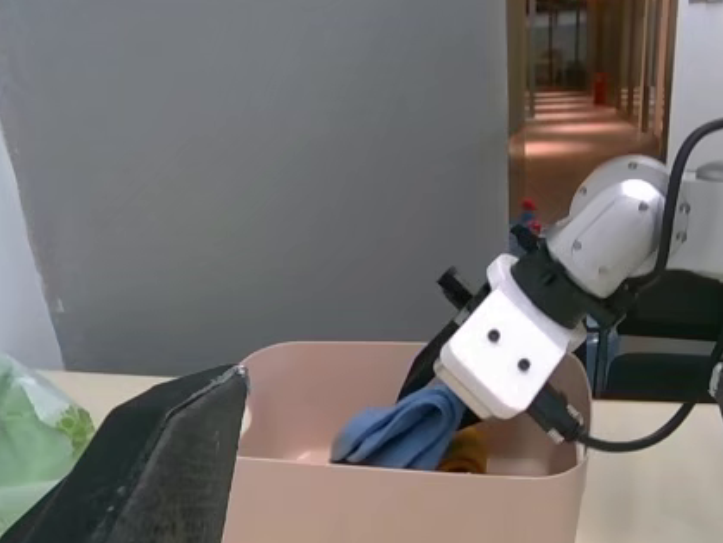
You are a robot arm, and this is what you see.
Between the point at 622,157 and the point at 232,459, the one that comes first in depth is the point at 232,459.
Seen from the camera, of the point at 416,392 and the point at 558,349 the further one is the point at 416,392.
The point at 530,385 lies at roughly 31 centimetres from the camera.
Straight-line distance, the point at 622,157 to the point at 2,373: 50 centimetres.
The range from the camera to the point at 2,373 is 57 centimetres.
